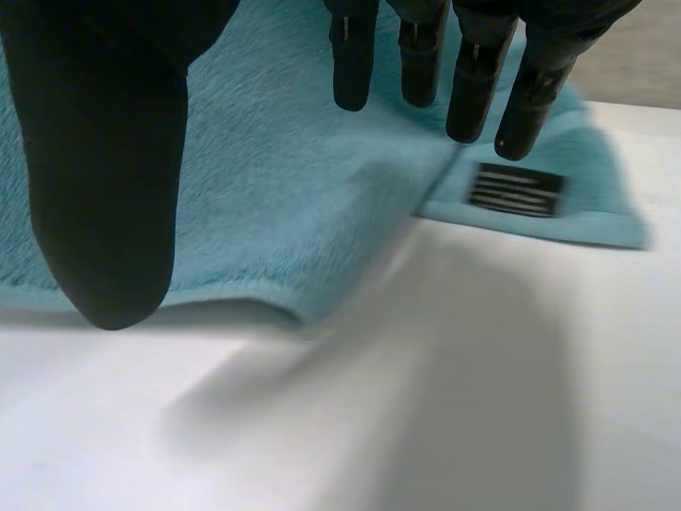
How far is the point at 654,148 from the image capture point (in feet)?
1.340

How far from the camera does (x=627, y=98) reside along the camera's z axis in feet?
1.713

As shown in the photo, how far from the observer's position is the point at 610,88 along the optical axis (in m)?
0.528

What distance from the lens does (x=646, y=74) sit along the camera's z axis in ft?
1.651

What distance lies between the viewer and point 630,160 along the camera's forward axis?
392mm

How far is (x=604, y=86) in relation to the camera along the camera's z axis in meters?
0.531

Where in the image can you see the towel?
[277,180]

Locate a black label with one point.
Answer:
(514, 191)

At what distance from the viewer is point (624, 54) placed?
506 millimetres
